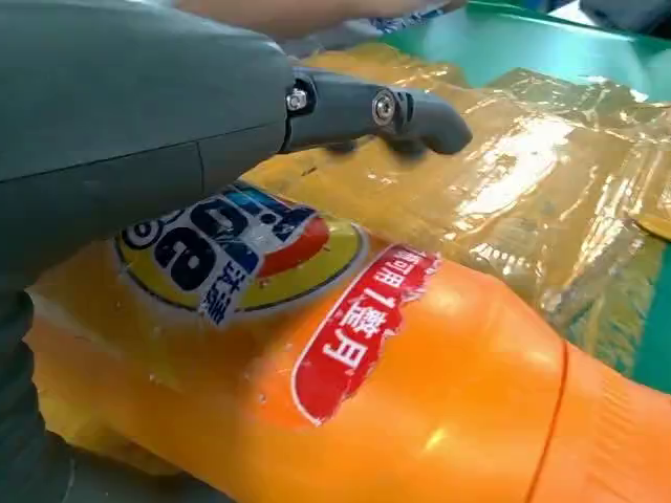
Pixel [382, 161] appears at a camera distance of 11.3 inches.
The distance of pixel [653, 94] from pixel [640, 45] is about 6.3 inches.
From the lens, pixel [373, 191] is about 10.3 inches away.
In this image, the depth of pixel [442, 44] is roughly 19.2 inches.
